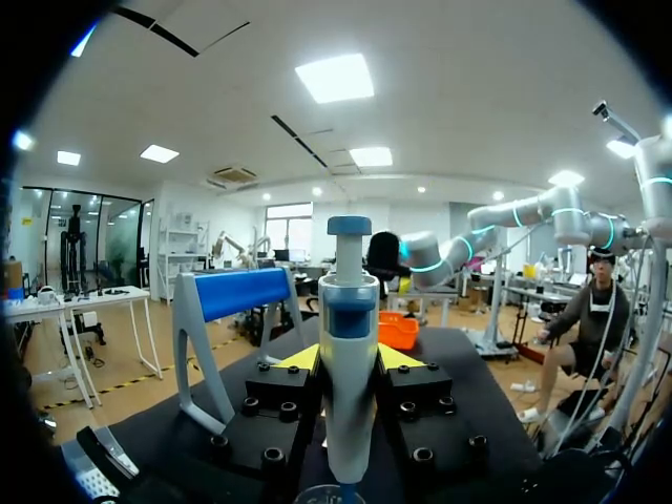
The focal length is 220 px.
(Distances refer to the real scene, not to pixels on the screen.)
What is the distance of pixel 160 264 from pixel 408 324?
477.3 cm

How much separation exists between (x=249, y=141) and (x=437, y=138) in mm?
2594

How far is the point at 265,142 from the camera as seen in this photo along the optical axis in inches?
105.90

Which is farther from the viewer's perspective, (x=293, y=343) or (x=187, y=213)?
(x=187, y=213)

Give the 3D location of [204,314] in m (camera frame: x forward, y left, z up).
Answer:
(0.262, 0.202, -0.073)

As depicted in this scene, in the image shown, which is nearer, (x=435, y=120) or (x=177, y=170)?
(x=435, y=120)

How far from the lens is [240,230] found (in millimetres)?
5715

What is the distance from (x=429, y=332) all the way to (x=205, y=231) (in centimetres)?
513.9

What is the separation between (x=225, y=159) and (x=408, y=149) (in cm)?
297.2

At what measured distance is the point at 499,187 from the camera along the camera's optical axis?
3604mm

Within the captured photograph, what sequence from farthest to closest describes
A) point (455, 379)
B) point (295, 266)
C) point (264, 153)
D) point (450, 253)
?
point (295, 266), point (264, 153), point (450, 253), point (455, 379)

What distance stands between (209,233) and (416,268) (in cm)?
531.8

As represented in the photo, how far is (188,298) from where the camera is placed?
9.30 inches

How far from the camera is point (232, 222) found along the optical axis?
5.381m

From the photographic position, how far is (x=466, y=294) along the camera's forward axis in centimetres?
455.4

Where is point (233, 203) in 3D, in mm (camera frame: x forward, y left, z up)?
(5370, 3099, 1629)

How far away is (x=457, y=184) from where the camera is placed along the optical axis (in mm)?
3864

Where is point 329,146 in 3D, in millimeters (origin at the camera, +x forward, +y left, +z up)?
(2972, 269, 1720)

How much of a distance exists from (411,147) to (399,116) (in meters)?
0.829

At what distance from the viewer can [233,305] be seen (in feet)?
1.065

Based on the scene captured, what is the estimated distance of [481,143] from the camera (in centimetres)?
232.8

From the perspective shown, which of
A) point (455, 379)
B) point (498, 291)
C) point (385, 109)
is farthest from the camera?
point (498, 291)
